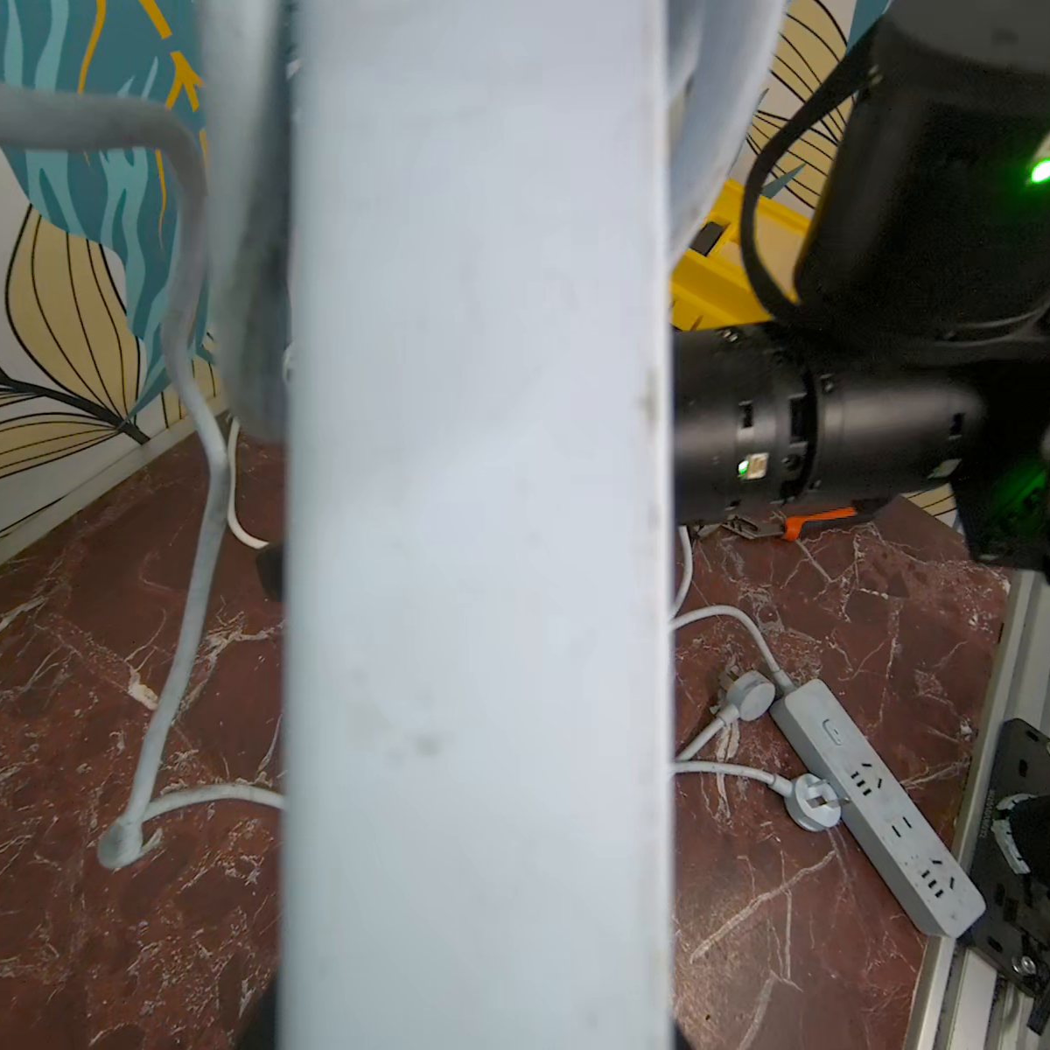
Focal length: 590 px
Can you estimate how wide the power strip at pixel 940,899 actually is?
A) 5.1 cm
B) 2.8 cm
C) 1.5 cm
A
